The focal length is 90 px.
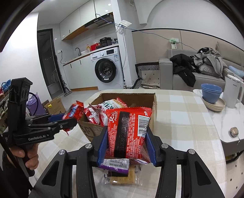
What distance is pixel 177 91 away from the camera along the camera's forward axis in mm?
527

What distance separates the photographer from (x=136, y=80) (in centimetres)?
210.9

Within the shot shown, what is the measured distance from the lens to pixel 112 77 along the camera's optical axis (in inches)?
72.18

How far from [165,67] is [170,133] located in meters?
1.242

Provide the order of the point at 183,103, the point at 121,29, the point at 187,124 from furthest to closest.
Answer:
the point at 121,29 → the point at 183,103 → the point at 187,124

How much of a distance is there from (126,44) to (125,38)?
13.6 cm

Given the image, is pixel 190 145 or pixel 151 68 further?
pixel 151 68

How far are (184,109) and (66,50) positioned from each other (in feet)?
11.366

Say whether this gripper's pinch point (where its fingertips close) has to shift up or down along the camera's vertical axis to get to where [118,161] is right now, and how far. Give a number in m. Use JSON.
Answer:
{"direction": "down", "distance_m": 0.067}

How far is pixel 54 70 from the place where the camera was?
93.77 inches

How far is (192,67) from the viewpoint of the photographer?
1.225 m

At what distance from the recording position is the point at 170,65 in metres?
1.181

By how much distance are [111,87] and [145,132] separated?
2.023m

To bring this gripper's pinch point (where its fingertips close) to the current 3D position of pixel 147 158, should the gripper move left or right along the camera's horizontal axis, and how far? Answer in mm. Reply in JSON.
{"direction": "right", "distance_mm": 24}

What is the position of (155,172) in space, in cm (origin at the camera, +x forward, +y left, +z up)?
(18.3, -7.3, -16.9)

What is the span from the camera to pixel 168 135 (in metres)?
0.276

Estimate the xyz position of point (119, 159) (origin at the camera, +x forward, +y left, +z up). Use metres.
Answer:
(0.152, 0.012, -0.101)

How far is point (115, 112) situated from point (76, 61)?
261.2cm

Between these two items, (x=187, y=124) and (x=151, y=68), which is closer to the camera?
(x=187, y=124)

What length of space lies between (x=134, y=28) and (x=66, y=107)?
2396 millimetres

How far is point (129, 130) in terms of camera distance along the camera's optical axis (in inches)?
4.03

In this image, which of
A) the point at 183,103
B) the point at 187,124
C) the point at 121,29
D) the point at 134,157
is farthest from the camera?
the point at 121,29

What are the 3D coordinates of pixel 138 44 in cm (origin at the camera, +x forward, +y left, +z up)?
(182.5, -27.5, 141.2)

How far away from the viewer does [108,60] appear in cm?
165.8

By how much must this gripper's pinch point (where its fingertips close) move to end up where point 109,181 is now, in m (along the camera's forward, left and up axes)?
(0.040, 0.041, -0.149)

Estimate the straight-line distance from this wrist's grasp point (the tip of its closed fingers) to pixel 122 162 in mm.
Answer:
69

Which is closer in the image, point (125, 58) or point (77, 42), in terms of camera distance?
point (125, 58)
